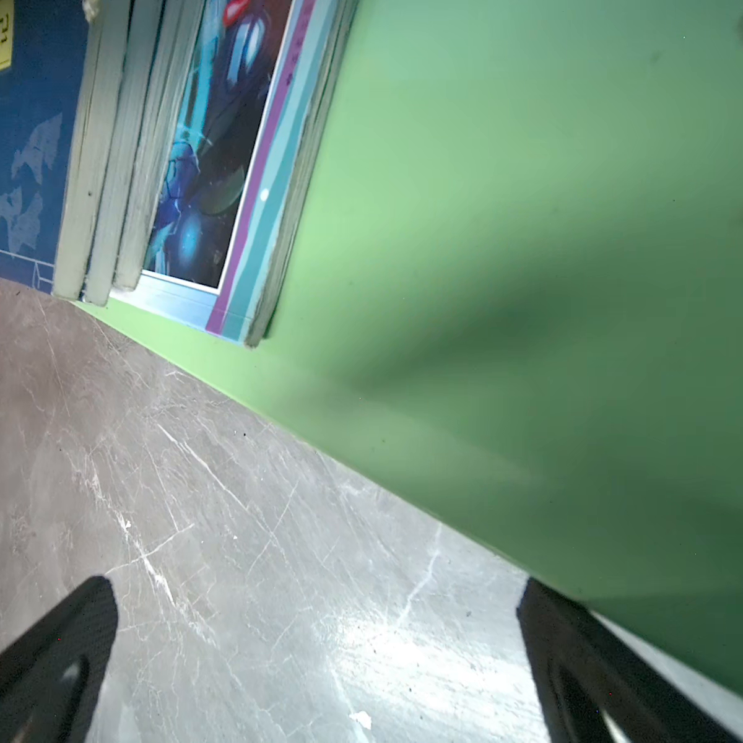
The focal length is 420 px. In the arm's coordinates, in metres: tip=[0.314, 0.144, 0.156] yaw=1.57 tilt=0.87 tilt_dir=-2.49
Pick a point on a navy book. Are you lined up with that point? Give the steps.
Navy book: pixel (9, 44)
Spot straight below the gripper: (355, 575)
Error right in the picture ≈ -0.157 m
Error up in the picture ≈ 0.210 m
Picture right, in the arm's axes = (cos(yaw), sin(yaw)) = (cos(1.57), sin(1.57)) = (0.001, 1.000)
Picture up, in the arm's axes = (-sin(yaw), cos(yaw)) = (-1.000, 0.001)
Move = error right × picture right + error up × picture up = -0.157 × (0.001, 1.000) + 0.210 × (-1.000, 0.001) = (-0.210, -0.157) m
Target = tip + move = (0.314, 0.144) + (-0.210, -0.157) = (0.104, -0.013) m
Distance to move = √((-0.210)² + (-0.157)²) = 0.262 m
Lined up (within 0.02 m)? 0.262 ≥ 0.02, so no
